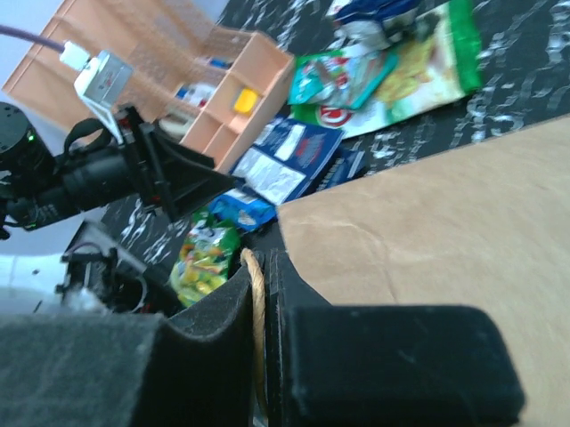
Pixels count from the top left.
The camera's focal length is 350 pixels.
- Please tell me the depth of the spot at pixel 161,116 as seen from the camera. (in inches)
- Depth: 30 in.
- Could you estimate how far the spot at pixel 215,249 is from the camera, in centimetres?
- The spot at pixel 215,249 sits about 52 cm away.
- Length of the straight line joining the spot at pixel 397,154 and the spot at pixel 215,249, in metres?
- I'd say 0.29 m.
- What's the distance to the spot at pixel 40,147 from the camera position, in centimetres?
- Maybe 28 cm.
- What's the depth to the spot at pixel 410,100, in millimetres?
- Roughly 475 mm from the viewpoint.
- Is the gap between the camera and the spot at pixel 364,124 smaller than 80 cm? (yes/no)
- yes
